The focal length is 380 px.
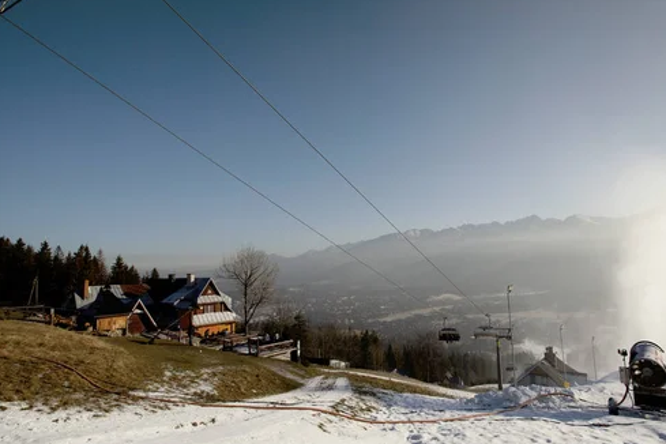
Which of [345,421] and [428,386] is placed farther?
[428,386]

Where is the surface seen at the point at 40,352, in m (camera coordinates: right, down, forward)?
(-12.47, 5.55, 17.80)

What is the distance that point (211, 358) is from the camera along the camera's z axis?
90.1ft

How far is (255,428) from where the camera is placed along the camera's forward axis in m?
12.4

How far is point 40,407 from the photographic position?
1278 centimetres

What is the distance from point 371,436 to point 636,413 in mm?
12816

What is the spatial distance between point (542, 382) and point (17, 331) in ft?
253

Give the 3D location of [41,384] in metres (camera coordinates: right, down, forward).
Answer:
(-10.09, 5.65, 14.53)

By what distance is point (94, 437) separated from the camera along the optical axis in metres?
10.5

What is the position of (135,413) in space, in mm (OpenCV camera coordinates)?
(-6449, 6302, 13557)

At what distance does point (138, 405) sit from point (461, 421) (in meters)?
12.9

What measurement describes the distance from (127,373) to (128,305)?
1499 inches

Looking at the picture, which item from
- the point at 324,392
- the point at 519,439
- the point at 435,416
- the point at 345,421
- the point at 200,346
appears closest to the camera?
the point at 519,439

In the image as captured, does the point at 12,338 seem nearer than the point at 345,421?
No

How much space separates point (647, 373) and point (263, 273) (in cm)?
5909

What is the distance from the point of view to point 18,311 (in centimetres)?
6104

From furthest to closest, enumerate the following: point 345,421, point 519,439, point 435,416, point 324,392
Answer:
point 324,392
point 435,416
point 345,421
point 519,439

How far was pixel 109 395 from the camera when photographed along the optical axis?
1501 cm

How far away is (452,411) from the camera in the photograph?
19.7m

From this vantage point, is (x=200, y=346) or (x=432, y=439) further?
(x=200, y=346)

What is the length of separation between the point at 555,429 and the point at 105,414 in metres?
15.4

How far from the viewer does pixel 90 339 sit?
2505 cm

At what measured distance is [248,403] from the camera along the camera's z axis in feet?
57.0
